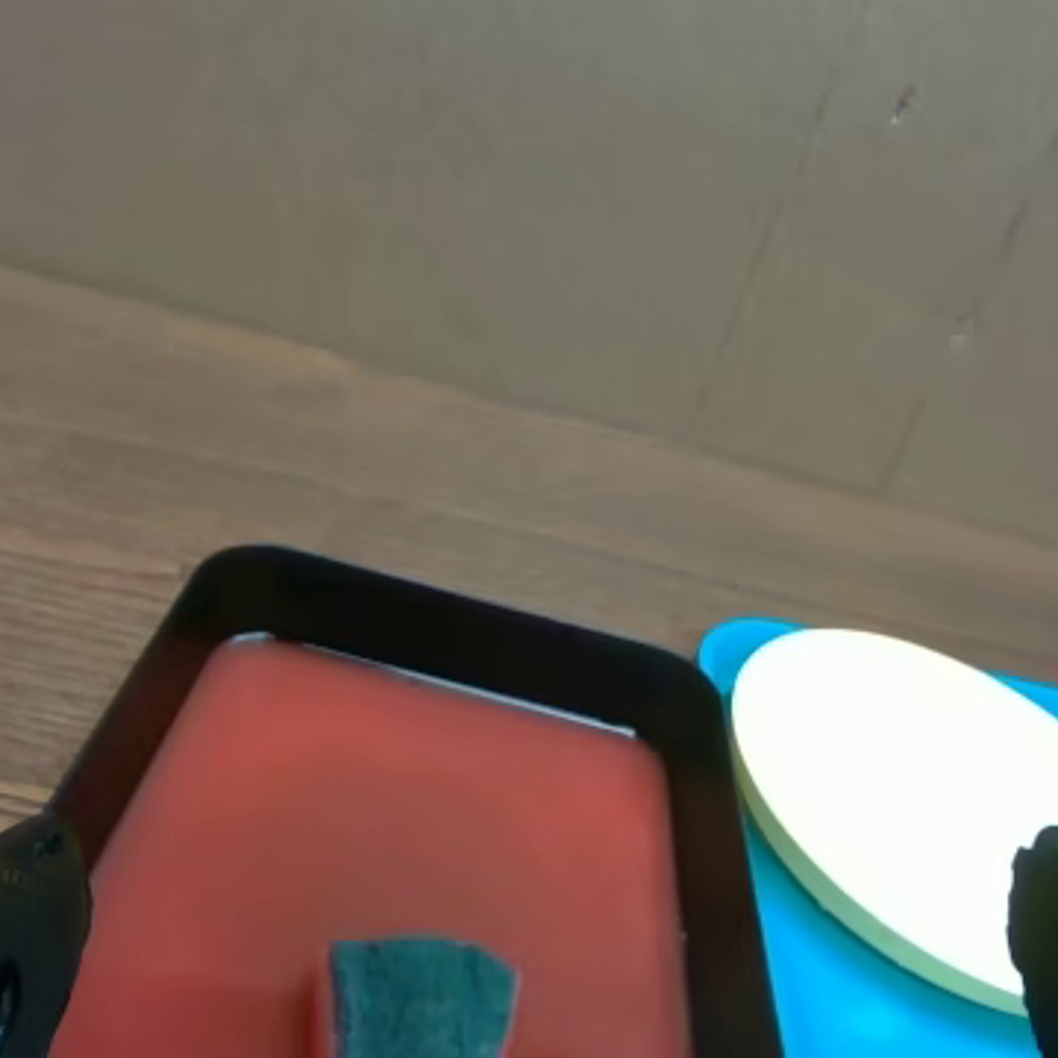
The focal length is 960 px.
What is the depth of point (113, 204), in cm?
54.1
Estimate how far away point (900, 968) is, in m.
0.308
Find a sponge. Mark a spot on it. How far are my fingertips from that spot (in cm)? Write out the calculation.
Where the fingertips would meet: at (544, 870), depth ≈ 9.5 cm
Sponge: at (415, 994), depth ≈ 22.4 cm
Forward = object depth - fingertip depth = 22.4 - 9.5 = 12.9 cm
Right of the fingertips ≈ -3.2 cm
Down from the fingertips ≈ 7.5 cm
Distance = √(forward² + right² + down²) = √(12.9² + (-3.2)² + 7.5²) = 15.3 cm
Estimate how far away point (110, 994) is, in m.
0.226
